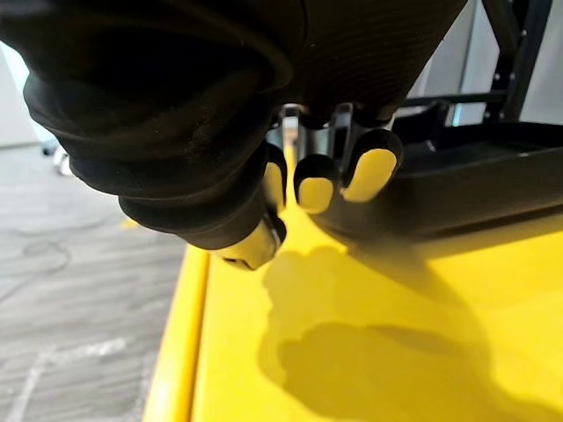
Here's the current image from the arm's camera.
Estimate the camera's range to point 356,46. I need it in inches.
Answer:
2.6 in
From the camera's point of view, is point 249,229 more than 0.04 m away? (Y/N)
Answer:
Y
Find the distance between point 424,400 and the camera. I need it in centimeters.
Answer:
9.4 cm
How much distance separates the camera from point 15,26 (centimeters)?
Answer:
3.7 cm
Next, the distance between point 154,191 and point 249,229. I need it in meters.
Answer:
0.035 m
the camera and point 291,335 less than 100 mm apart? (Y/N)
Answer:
N
